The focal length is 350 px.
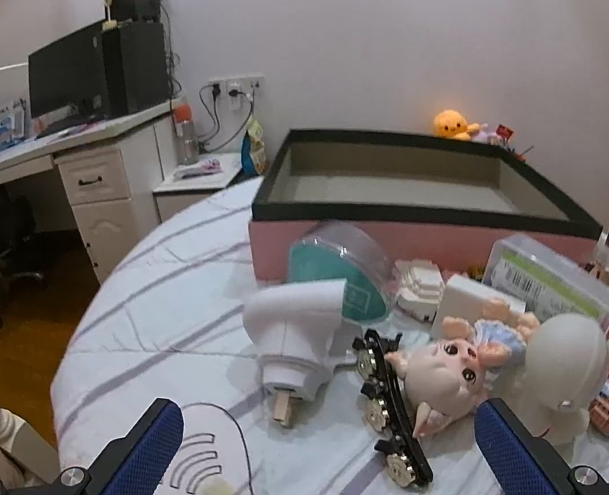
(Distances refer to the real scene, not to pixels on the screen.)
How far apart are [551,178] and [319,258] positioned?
171.2 cm

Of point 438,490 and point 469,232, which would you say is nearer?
point 438,490

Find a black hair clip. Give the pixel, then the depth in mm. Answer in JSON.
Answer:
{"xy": [391, 410], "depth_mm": 145}

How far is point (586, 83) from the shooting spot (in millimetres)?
1117

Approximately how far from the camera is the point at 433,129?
138.7 cm

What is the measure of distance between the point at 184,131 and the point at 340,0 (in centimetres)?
83.2

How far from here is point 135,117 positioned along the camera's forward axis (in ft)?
3.533

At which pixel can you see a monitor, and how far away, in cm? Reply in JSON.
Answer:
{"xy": [71, 78], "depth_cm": 122.3}

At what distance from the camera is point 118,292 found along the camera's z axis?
0.803 ft

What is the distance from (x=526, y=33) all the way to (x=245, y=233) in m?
1.567

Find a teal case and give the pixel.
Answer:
(339,271)

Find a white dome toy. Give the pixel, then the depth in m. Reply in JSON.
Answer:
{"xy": [566, 369], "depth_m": 0.107}

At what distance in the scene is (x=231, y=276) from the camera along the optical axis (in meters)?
0.257

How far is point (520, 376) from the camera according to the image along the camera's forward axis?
13.3 cm

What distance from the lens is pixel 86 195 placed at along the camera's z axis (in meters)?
1.091

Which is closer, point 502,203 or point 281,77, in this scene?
point 502,203

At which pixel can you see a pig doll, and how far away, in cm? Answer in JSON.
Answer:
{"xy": [443, 375], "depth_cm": 13.9}

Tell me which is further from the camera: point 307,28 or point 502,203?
point 307,28

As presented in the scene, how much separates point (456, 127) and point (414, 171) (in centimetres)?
94.7

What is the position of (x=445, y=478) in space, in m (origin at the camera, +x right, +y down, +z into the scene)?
(0.061, 0.099, 0.120)

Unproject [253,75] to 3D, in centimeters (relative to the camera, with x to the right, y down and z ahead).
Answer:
(-22.2, -73.2, 136.1)

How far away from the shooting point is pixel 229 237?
1.010 feet
